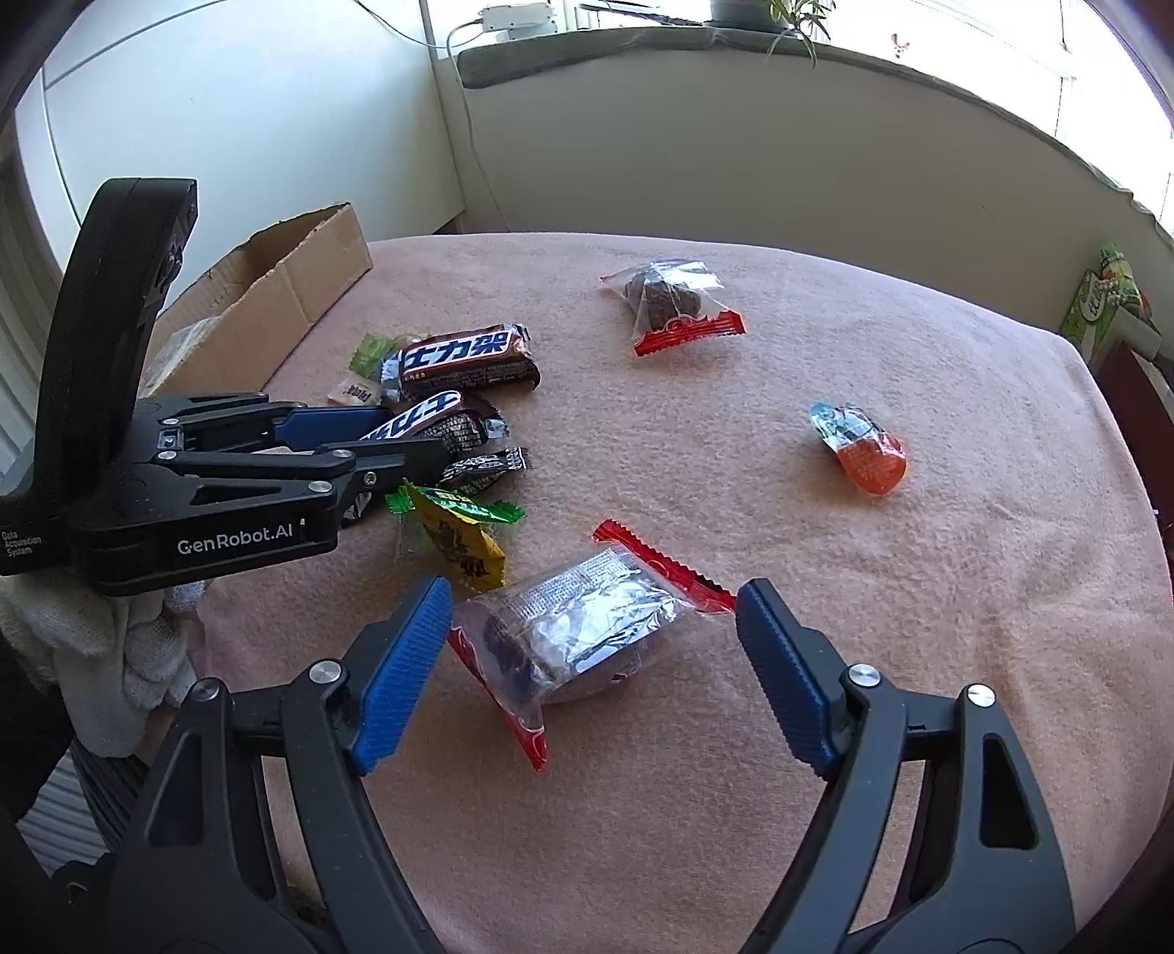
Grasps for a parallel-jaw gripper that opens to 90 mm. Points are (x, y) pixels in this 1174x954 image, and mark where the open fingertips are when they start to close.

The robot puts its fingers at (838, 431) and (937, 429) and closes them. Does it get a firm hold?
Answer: No

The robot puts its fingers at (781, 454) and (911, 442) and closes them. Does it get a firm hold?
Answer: Yes

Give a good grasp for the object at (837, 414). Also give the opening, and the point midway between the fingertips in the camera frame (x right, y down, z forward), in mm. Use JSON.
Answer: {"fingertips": [[784, 412], [922, 490]], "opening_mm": 69, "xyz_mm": [108, -5, 161]}

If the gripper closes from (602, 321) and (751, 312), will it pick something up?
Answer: Yes

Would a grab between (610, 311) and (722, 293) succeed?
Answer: Yes

